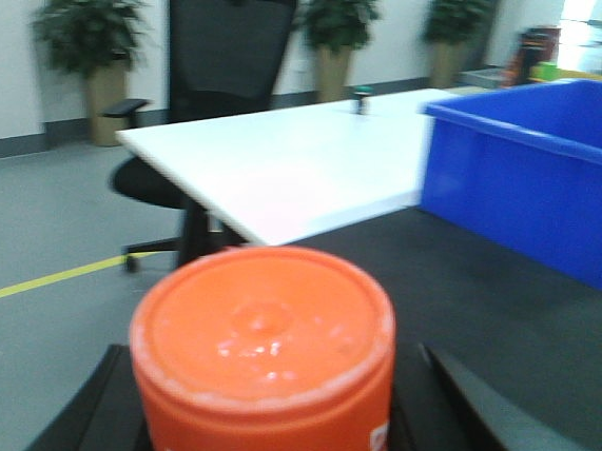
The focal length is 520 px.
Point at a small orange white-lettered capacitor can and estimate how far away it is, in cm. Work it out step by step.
Position in the image: (263, 337)
Endpoints: (134, 376), (393, 376)
Span in the image = 393 − 134 = 259 px
True span ≈ 4.5 cm
Distance = focal length × true span / span in the image = 520 × 4.5 / 259 = 9.0 cm
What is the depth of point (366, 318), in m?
0.088
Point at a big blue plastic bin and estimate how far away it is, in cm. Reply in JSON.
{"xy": [518, 170], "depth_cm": 70.7}
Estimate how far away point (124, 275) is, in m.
2.291
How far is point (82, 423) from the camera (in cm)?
8.7
